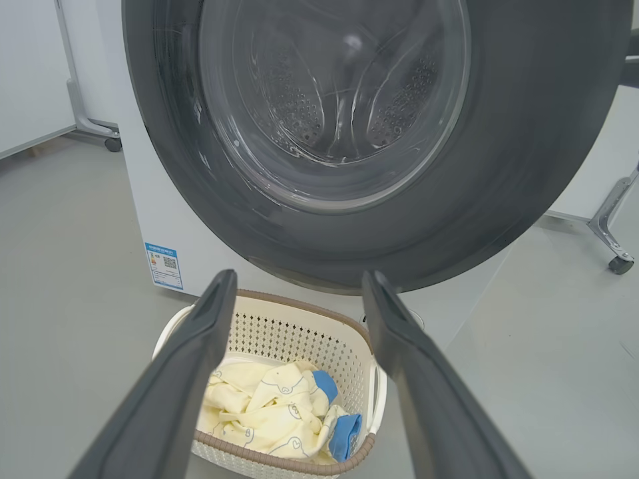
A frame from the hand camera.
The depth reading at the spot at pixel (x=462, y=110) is 34.6 cm.
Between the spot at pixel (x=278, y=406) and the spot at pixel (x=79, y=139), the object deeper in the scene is the spot at pixel (x=79, y=139).
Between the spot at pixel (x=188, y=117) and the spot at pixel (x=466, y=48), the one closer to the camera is the spot at pixel (x=466, y=48).
